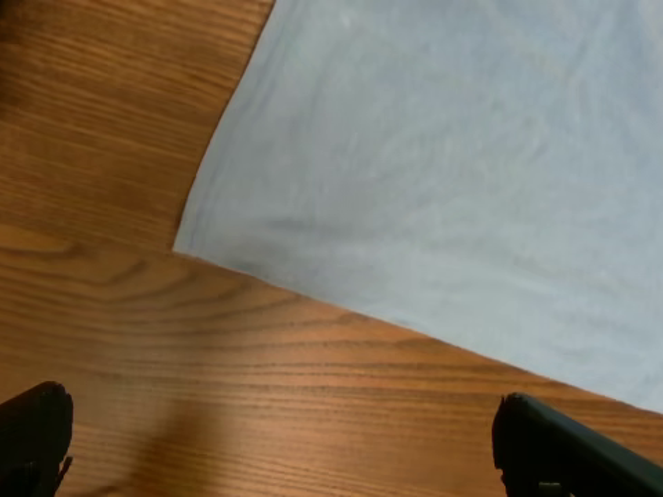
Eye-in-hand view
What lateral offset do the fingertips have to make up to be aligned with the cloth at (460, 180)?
It's 100 mm right.
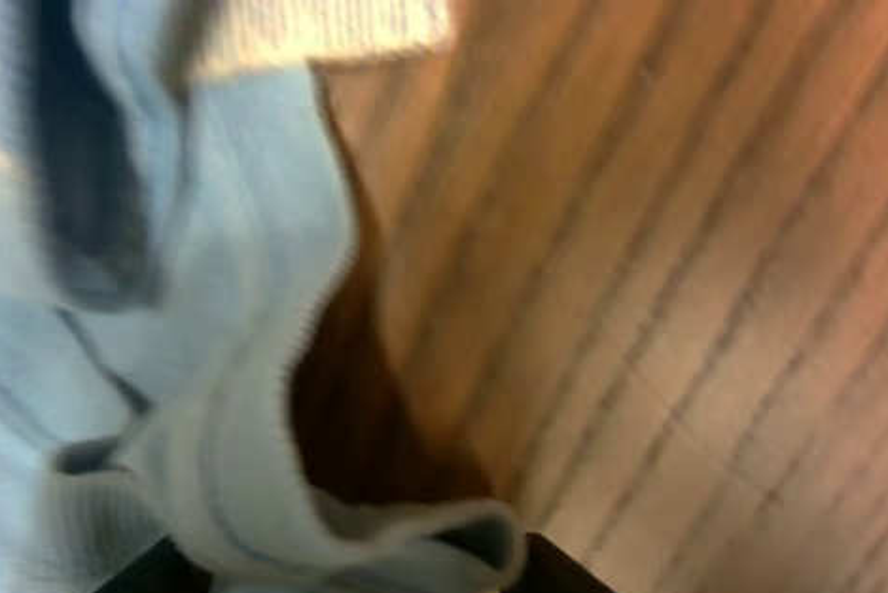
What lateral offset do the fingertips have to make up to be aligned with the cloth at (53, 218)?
It's 41 mm left.
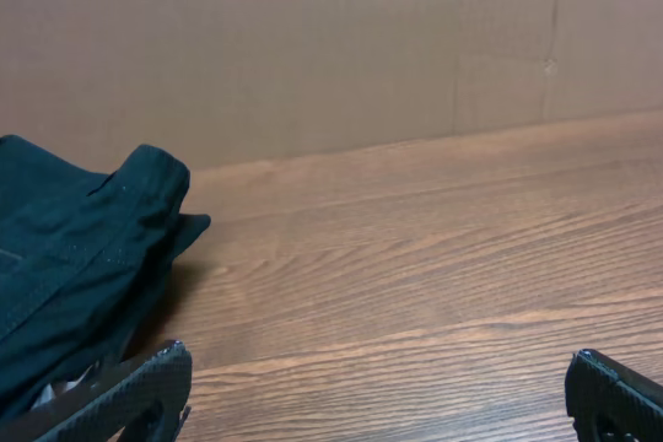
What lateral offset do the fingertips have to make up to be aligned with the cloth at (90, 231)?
It's 191 mm left.
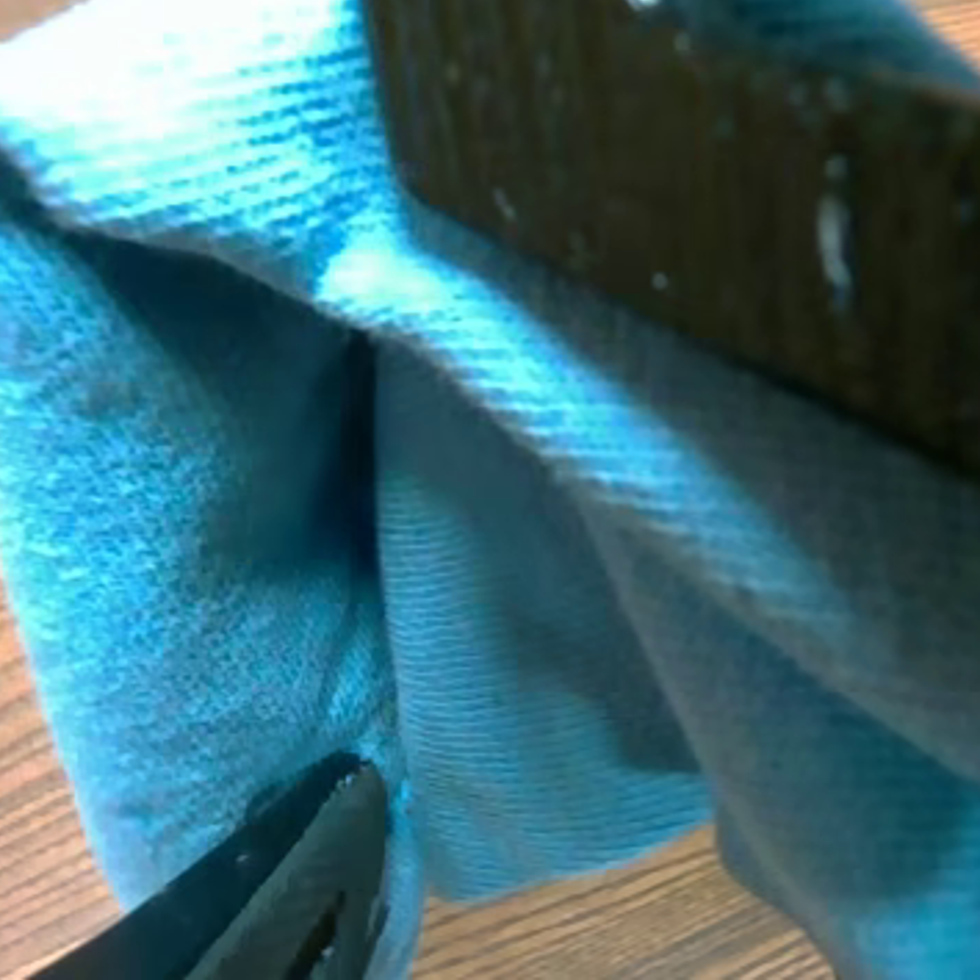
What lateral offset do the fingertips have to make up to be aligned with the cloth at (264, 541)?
It's 26 mm left.
